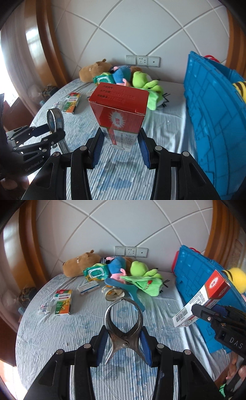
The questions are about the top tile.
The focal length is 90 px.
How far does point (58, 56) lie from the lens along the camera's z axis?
65.4 cm

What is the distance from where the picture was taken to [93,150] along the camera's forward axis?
0.072 metres

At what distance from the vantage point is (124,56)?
657 millimetres

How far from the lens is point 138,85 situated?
472 millimetres

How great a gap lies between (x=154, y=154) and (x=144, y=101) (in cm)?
4.5

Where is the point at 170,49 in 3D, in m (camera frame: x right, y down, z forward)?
(0.353, -0.392, 0.520)

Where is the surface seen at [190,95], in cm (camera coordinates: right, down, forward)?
(31.0, -4.2, 34.3)

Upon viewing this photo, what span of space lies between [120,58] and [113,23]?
290 mm

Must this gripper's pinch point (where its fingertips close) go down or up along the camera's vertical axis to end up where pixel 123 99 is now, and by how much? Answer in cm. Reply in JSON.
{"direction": "up", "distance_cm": 4.1}

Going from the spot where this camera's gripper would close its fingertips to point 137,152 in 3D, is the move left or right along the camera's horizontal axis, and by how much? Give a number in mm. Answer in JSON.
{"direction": "right", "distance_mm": 63}

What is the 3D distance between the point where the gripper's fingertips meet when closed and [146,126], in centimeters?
31.5

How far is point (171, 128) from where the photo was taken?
38.9 cm

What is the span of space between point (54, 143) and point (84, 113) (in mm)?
402

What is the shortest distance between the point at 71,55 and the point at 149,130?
0.906 meters

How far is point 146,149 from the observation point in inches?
2.91

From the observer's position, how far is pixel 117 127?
3.38 inches

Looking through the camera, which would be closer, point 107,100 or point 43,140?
point 107,100

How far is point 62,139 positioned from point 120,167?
0.820 feet

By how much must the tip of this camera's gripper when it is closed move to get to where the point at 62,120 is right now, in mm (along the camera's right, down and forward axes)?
(-113, -8, 23)

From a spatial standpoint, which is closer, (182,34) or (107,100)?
(107,100)

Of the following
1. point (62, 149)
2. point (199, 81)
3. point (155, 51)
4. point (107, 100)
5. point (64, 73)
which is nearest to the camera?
point (107, 100)

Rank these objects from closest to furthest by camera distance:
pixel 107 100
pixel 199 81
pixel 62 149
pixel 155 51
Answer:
pixel 107 100, pixel 62 149, pixel 199 81, pixel 155 51

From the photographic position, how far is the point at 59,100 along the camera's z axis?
2.089 feet

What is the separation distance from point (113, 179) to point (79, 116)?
37.7 cm

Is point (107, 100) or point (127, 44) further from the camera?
point (127, 44)

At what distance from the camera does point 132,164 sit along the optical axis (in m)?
0.303

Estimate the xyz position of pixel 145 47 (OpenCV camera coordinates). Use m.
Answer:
(0.171, -0.411, 0.569)
